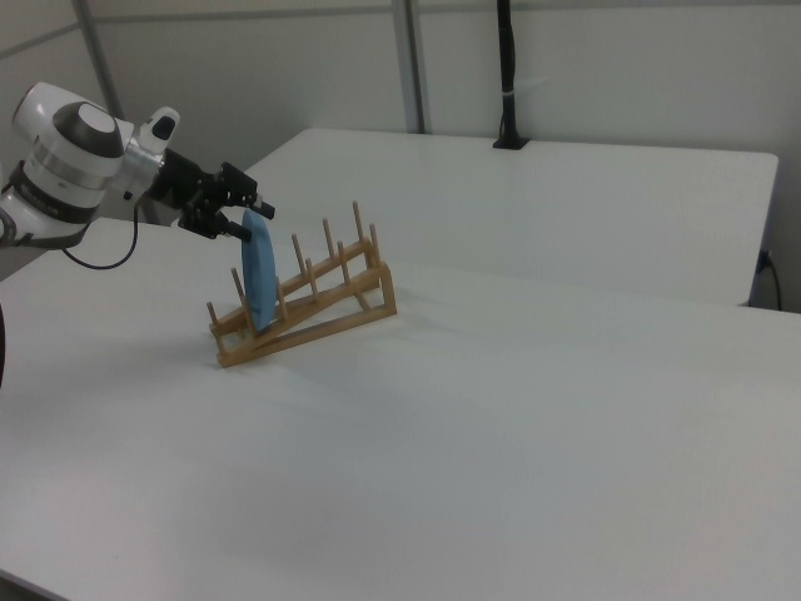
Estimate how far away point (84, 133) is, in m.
0.907
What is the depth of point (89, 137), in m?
0.909
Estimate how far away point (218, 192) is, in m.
1.092
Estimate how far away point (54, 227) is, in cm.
93.5
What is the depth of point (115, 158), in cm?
93.5
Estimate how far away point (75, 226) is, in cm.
95.7
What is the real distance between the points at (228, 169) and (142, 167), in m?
0.117
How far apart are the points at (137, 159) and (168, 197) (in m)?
0.069
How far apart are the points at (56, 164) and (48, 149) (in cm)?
2.1
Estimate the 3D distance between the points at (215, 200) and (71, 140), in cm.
23.7
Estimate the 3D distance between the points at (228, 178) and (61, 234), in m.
0.234
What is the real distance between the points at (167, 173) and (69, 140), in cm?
16.5
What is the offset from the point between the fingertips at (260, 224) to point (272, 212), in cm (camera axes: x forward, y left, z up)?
-2.6, -2.2, 1.6
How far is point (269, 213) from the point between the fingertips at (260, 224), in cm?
3.9
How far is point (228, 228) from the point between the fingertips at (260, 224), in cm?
5.0
